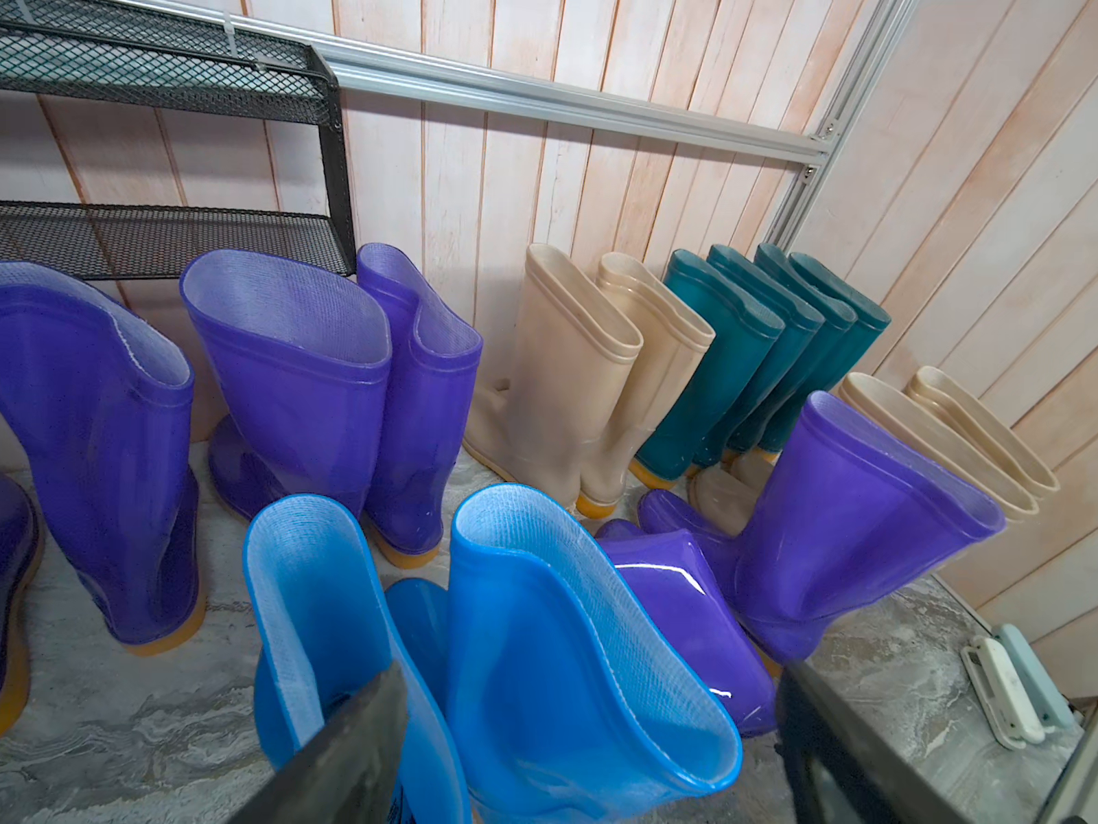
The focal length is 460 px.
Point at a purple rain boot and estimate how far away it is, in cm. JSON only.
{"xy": [436, 341], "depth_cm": 31.2}
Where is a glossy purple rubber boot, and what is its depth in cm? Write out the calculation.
Pixel: (289, 324)
Opposite edges: (220, 384), (387, 379)
Span in the image = √((387 - 220)² + (384 - 379)²) = 167 px
Physical span ≈ 11.2 cm
Distance from the camera = focal length · physical span / span in the image = 460 · 11.2 / 167 = 30.9 cm
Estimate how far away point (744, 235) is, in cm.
80.5
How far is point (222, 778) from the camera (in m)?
0.339
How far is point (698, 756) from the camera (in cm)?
18.9
